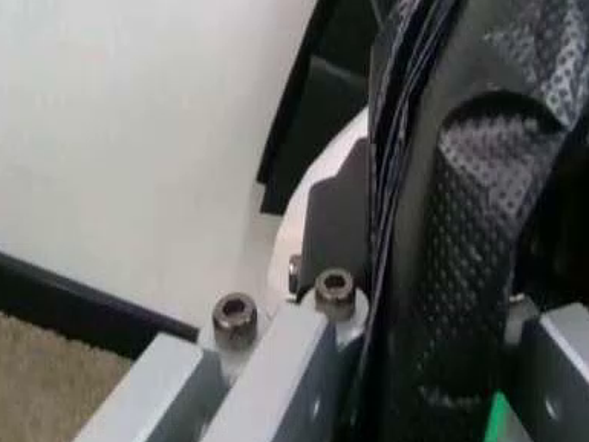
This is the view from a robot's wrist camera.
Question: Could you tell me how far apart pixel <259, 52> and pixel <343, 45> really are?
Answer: 7.8 centimeters

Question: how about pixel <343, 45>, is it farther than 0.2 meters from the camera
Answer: Yes

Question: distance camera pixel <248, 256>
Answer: 49.5 centimeters

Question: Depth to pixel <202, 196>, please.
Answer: 46.6 centimeters

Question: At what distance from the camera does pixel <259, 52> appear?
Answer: 41.0 centimeters

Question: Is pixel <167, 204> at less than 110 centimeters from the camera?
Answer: Yes

